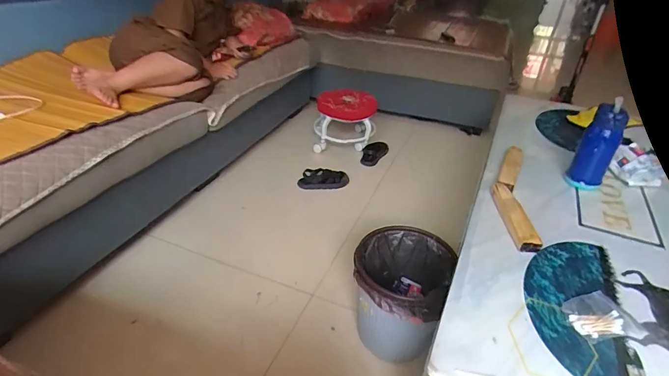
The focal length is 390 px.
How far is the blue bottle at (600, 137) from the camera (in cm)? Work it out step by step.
Endpoints: (621, 96), (577, 187)
Real size ≈ 24.6 cm
Size in the image = sqrt((621 - 577)^2 + (187 - 96)^2) = 101 px
Depth = focal length * real size / size in the image = 390 * 24.6 / 101 = 95.0 cm
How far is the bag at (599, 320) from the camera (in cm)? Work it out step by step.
Endpoints: (563, 303), (648, 334)
Real size ≈ 14.8 cm
Size in the image = sqrt((648 - 563)^2 + (334 - 303)^2) = 90 px
Depth = focal length * real size / size in the image = 390 * 14.8 / 90 = 64.1 cm
